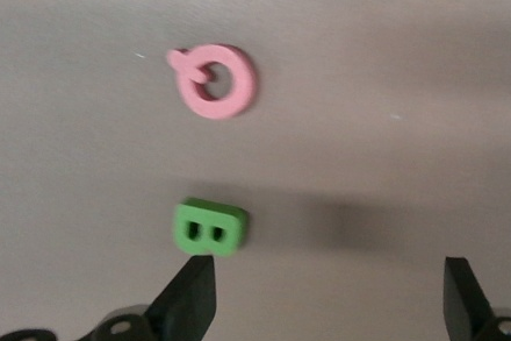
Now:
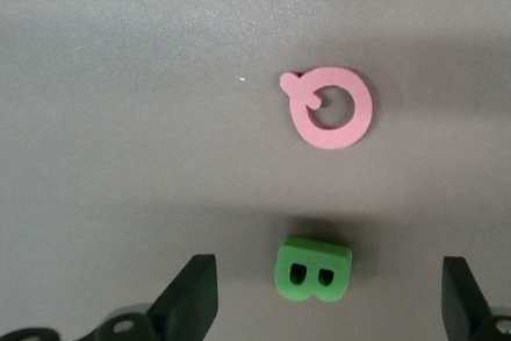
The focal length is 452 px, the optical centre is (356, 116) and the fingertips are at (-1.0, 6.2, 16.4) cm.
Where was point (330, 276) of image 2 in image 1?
[223, 233]
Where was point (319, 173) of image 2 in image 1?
[211, 141]
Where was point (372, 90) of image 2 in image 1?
[251, 66]
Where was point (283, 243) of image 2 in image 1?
[179, 203]
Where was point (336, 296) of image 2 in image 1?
[229, 251]
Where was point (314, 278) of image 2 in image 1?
[208, 235]
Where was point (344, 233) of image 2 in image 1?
[234, 194]
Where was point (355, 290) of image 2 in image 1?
[249, 246]
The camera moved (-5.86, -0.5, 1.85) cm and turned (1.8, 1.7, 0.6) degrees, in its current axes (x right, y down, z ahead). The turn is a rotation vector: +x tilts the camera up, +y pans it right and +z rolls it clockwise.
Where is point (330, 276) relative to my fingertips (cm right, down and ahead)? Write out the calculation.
Same point in image 1: (223, 233)
Lens distortion: small
Corrected for the turn = (223, 233) rotated by (-1.8, -1.7, -0.6) degrees = (208, 251)
Parallax in x = 208 - 330 = -122 px
Pixels from centre = 208 - 356 = -148 px
Depth = (focal length × move right - pixels from centre × move ahead) / parallax = (452 × (-5.86) - (-148) × 1.85) / (-122) = (-2648.72 - (-273.8)) / (-122) = -2374.92 / (-122) = 19.5 cm
Right of the camera = (x - centre x) × depth / focal length = (330 - 356) × 19.5 / 452 = -1.1 cm
Down from the camera = (y - centre y) × depth / focal length = (276 - 116) × 19.5 / 452 = 6.9 cm
Offset = (right, down, depth) - fingertips = (-1.1, 6.9, 19.5) - (-1.0, 6.2, 16.4) = (-0.1, 0.7, 3.1) cm
Is that point where the fingertips would close? no
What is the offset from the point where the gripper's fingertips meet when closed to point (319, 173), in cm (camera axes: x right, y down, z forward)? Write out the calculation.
Same point in image 1: (211, 141)
Lens distortion: small
Corrected for the turn = (211, 141) rotated by (-1.8, -1.7, -0.6) degrees = (196, 157)
Parallax in x = 196 - 319 = -123 px
Pixels from centre = 196 - 356 = -160 px
Depth = (focal length × move right - pixels from centre × move ahead) / parallax = (452 × (-5.86) - (-160) × 1.85) / (-123) = (-2648.72 - (-296)) / (-123) = -2352.72 / (-123) = 19.1 cm
Right of the camera = (x - centre x) × depth / focal length = (319 - 356) × 19.1 / 452 = -1.6 cm
Down from the camera = (y - centre y) × depth / focal length = (173 - 116) × 19.1 / 452 = 2.4 cm
Offset = (right, down, depth) - fingertips = (-1.6, 2.4, 19.1) - (-1.0, 6.2, 16.4) = (-0.6, -3.8, 2.7) cm
Is that point where the fingertips would close? no
